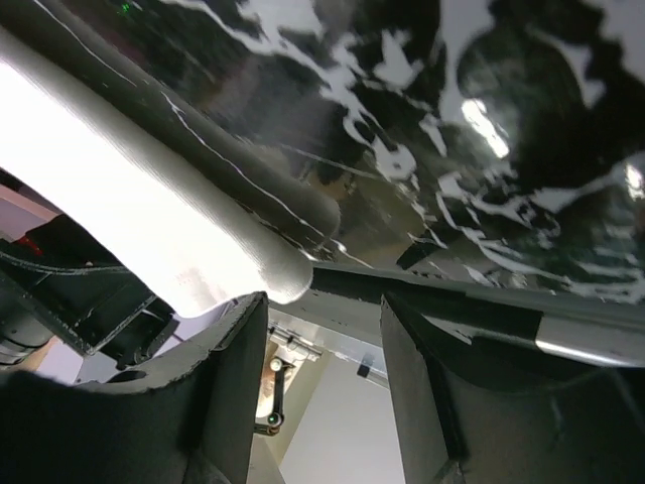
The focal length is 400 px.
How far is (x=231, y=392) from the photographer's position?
94mm

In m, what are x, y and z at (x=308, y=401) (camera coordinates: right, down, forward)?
(-0.121, 1.064, 2.695)

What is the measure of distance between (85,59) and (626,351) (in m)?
0.166

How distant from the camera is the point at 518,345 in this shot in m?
0.147

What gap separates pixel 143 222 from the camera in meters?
0.147

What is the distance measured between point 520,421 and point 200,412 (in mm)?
53

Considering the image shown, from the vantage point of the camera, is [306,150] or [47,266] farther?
[47,266]

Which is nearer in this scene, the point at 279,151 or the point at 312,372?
the point at 279,151

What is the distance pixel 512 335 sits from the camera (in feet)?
0.461

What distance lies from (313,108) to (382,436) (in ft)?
8.021

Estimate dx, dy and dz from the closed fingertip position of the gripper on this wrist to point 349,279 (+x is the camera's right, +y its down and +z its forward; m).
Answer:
(0.014, -0.002, 0.058)

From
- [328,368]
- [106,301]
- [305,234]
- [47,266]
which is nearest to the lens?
[305,234]

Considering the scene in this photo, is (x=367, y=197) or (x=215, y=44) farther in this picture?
(x=367, y=197)

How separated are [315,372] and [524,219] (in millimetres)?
2866

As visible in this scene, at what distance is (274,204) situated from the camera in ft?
0.426

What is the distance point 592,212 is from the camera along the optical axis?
61mm

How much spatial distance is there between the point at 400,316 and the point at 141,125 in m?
0.095

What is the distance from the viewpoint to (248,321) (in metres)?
0.112

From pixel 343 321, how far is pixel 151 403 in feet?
0.813

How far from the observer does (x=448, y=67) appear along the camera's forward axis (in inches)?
1.92

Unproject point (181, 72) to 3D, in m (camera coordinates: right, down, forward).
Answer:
(-0.029, -0.035, 0.079)

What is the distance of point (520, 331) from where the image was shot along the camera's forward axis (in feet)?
0.454

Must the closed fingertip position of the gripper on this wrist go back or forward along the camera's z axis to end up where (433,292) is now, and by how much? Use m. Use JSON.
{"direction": "forward", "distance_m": 0.024}

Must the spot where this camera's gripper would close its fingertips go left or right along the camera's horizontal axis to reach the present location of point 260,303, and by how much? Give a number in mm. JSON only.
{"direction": "left", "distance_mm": 20}

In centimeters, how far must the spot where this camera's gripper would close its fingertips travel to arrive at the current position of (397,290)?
5.2

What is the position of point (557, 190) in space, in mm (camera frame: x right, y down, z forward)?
(36, -9, 60)

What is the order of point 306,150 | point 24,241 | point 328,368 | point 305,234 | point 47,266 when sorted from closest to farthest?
point 306,150
point 305,234
point 47,266
point 24,241
point 328,368
